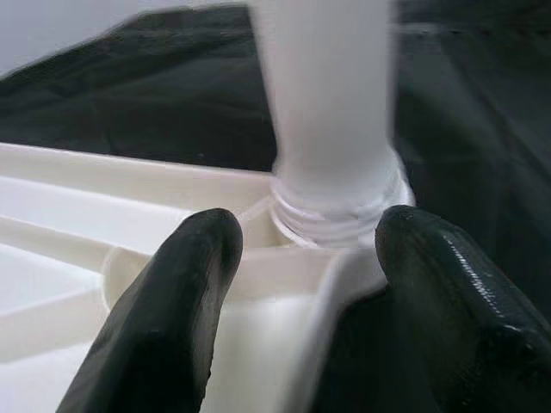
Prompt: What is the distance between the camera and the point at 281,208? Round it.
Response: About 14 centimetres from the camera.

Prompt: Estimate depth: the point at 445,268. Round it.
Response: About 7 centimetres from the camera.

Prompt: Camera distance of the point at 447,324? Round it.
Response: The depth is 6 centimetres.

